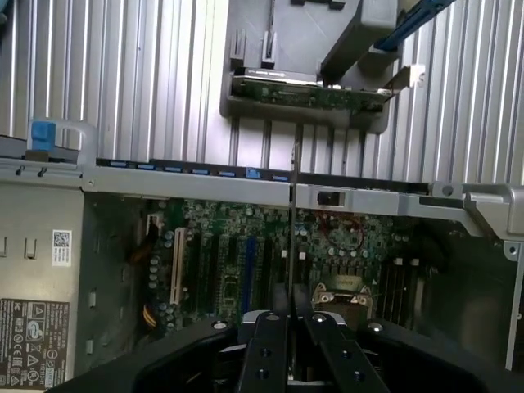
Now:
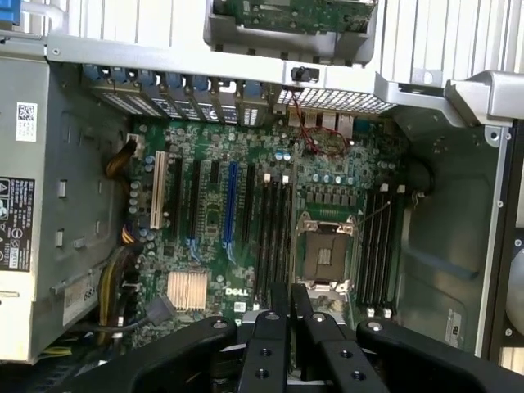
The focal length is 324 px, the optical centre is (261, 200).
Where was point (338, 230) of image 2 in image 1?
[352, 300]
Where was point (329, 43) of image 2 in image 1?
[344, 117]
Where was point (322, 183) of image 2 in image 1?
[338, 256]
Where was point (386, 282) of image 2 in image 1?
hidden
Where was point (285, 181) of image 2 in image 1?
[302, 257]
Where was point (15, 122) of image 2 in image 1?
[51, 248]
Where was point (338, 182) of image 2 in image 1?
[353, 255]
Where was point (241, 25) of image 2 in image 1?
[259, 101]
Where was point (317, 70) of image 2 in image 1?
[343, 194]
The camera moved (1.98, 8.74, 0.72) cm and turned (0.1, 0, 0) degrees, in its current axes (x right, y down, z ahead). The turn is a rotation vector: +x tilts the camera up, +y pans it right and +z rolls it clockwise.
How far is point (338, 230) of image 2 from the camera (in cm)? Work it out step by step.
In image 1: (352, 300)
Lens distortion: small
With the camera's turn undone = (352, 300) rotated by (-0.1, 0, 0) degrees = (352, 301)
Shift in y = 301 - 230 = 71 px
Pixels from centre = 301 - 200 = 101 px
Depth = (focal length * move down - pixels from centre * move ahead) / shift = (324 * 8.74 - 101 * 0.72) / 71 = (2831.76 - 72.72) / 71 = 2759.04 / 71 = 38.9 cm
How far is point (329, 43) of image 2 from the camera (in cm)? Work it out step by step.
In image 1: (344, 117)
Lens distortion: small
With the camera's turn undone = (344, 117) rotated by (-0.1, 0, 0) degrees = (344, 118)
Shift in y = 118 - 43 = 75 px
Pixels from centre = 118 - 200 = -82 px
Depth = (focal length * move down - pixels from centre * move ahead) / shift = (324 * 8.74 - (-82) * 0.72) / 75 = (2831.76 - (-59.04)) / 75 = 2890.8 / 75 = 38.5 cm
